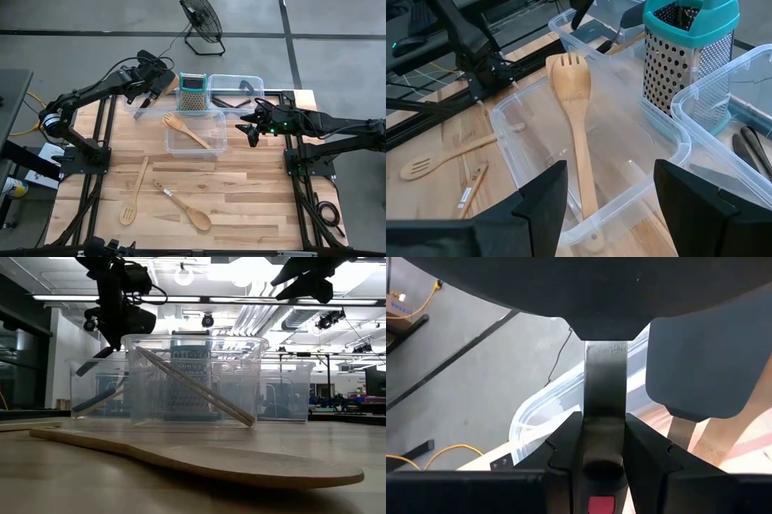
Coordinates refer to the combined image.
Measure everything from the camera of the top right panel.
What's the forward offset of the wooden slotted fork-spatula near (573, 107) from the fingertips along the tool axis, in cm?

25.0

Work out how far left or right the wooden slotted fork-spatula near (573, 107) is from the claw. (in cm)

left: 4.0

